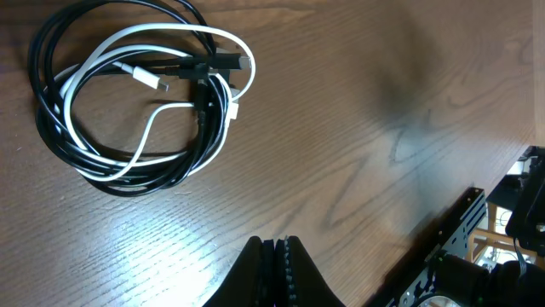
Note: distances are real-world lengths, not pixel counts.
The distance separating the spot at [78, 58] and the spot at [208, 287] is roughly 0.211 metres.
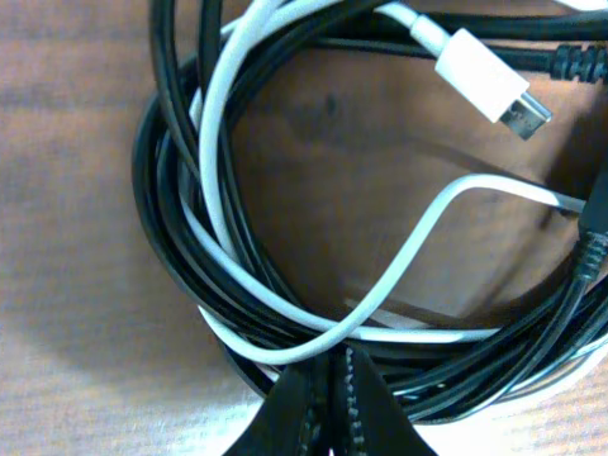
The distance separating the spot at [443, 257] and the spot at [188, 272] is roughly 0.062 metres.
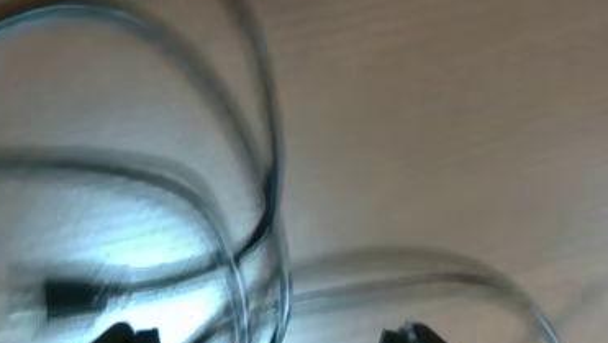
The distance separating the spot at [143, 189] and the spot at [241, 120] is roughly 0.045 metres.
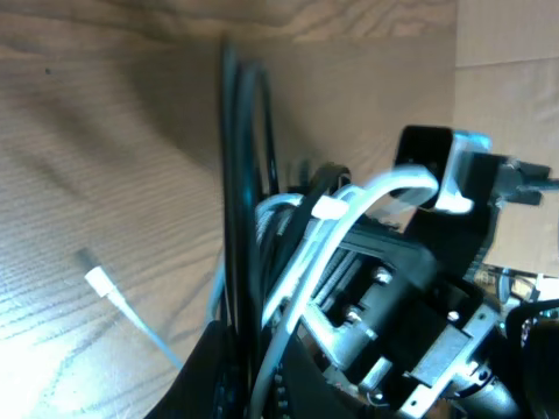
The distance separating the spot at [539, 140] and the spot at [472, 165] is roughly 0.668 metres.
